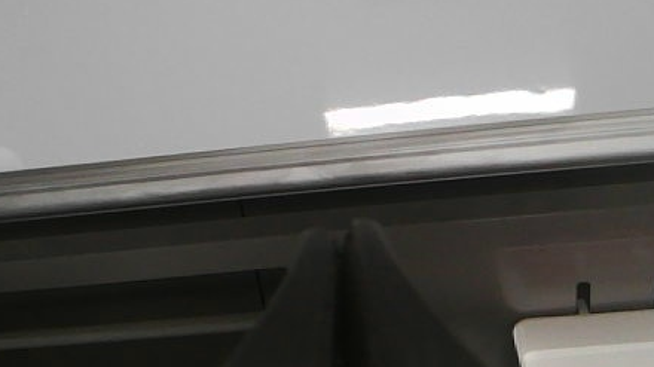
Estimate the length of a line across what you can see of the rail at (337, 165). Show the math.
True size ~ 1.9 cm
Opposite edges: (335, 140), (339, 186)
Apparent size = sqrt((339 - 335)**2 + (186 - 140)**2) = 46 px
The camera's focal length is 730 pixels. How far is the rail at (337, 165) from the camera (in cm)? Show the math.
Depth = focal length * true size / apparent size = 730 * 1.9 / 46 = 30.2 cm
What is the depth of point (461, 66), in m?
0.30
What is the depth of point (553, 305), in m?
0.38
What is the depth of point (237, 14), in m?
0.32
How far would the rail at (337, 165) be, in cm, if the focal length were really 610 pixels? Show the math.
Depth = focal length * true size / apparent size = 610 * 1.9 / 46 = 25.2 cm
